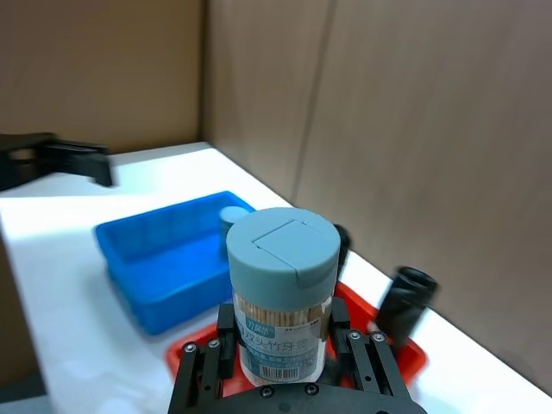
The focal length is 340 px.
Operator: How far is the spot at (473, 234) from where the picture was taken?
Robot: About 18.3 inches from the camera.
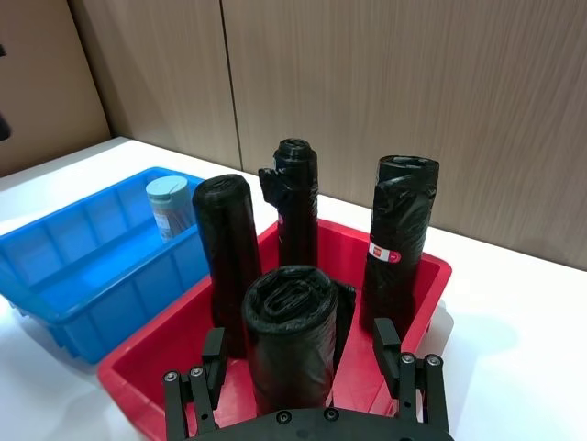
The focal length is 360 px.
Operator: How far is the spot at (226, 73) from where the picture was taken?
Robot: About 22.5 inches from the camera.
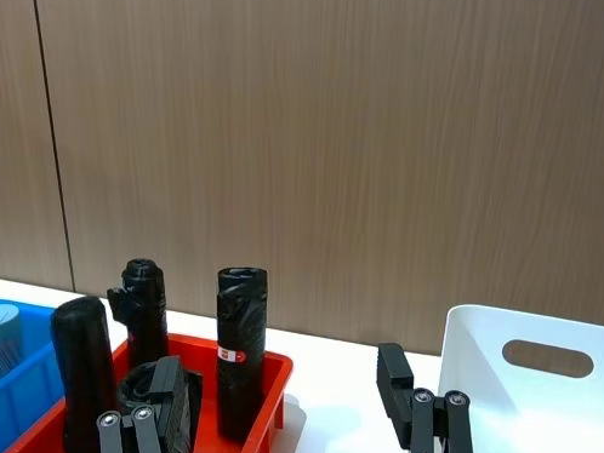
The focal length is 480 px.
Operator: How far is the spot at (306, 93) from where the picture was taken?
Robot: About 21.5 inches from the camera.
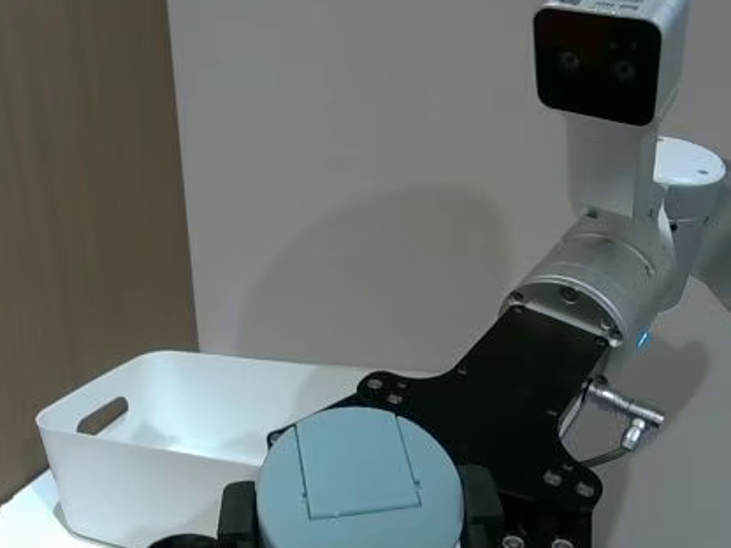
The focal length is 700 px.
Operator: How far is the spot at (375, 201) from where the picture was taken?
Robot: About 36.0 inches from the camera.
